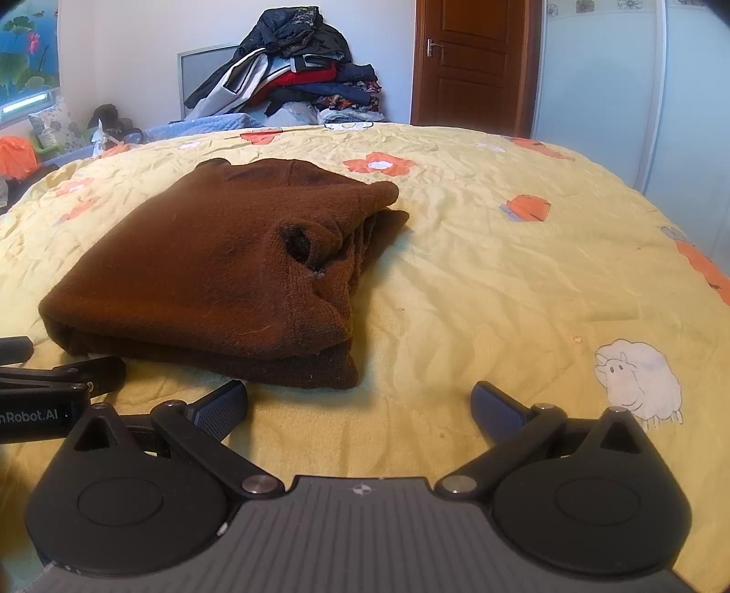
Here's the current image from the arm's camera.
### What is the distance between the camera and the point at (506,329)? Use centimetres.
roughly 17.6cm

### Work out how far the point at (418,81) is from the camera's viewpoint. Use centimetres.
roughly 206.4cm

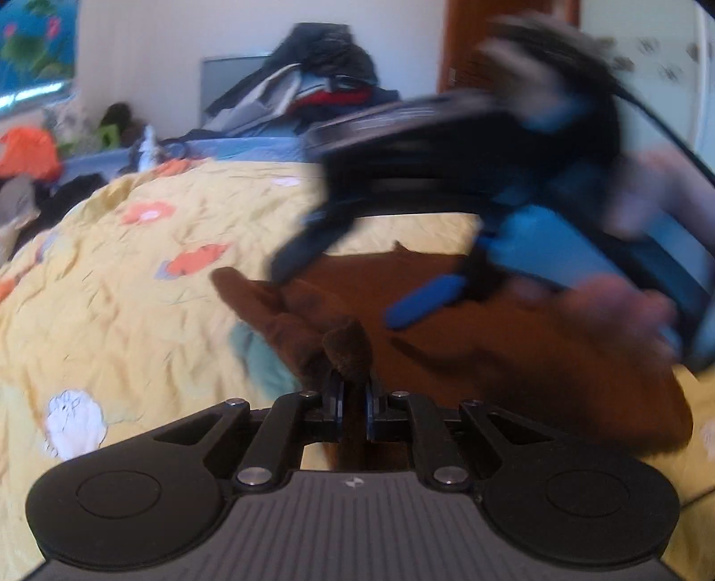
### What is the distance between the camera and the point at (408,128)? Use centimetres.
roughly 9.8cm

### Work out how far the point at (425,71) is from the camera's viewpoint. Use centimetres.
roughly 201.8cm

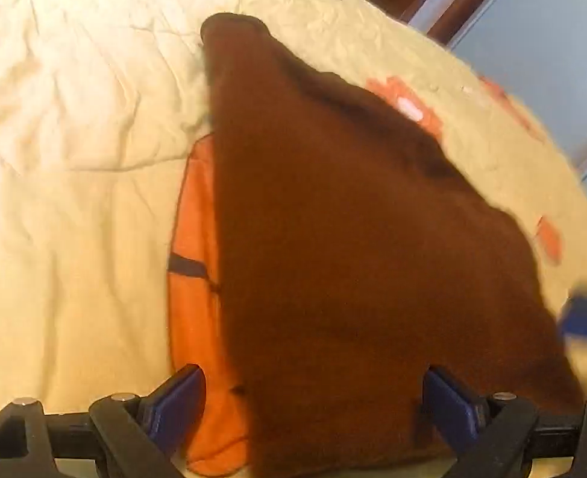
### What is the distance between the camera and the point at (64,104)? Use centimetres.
roughly 20.0cm

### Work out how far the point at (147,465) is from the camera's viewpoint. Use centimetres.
roughly 6.9cm

